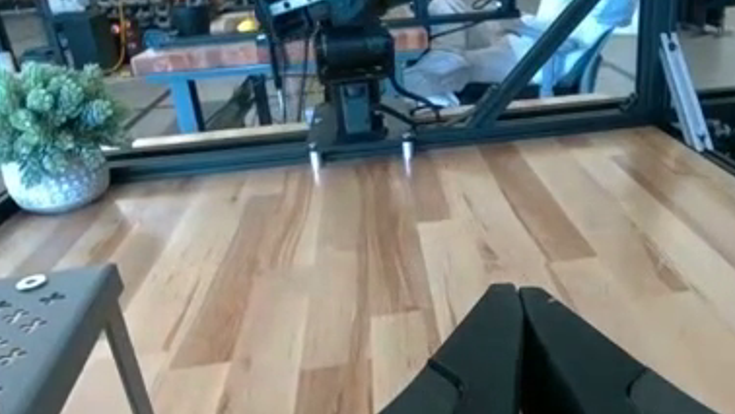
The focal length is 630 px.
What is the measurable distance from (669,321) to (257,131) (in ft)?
2.020

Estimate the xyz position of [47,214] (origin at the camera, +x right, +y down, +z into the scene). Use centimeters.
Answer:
(-33.0, 0.9, 71.0)

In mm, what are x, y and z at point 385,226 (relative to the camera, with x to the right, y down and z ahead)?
(18, 18, 576)

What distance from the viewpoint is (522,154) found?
70.8 cm

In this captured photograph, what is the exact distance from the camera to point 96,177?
70.6 cm

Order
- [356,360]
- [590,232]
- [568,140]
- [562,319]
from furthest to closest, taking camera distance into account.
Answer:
[568,140]
[590,232]
[356,360]
[562,319]

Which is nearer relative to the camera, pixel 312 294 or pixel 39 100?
pixel 312 294

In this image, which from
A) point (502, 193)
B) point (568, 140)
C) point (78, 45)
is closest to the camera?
point (502, 193)

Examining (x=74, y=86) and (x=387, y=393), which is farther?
(x=74, y=86)

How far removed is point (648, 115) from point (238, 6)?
1.753 meters

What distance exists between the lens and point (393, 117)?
0.784 m

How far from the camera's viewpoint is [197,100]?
1.958m

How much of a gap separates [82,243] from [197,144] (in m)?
0.241

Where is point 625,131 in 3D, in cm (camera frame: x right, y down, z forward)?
(32.0, -9.5, 74.8)

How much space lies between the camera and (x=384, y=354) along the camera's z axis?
1.305ft

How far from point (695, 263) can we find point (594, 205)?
13.1cm

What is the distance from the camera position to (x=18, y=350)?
0.652ft

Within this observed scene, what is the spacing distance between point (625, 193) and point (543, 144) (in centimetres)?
17.7

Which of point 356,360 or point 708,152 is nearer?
point 356,360

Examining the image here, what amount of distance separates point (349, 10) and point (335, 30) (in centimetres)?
15.5

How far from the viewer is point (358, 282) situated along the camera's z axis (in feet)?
1.599

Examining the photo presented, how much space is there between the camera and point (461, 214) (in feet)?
1.896

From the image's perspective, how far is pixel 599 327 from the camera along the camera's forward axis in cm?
38.8
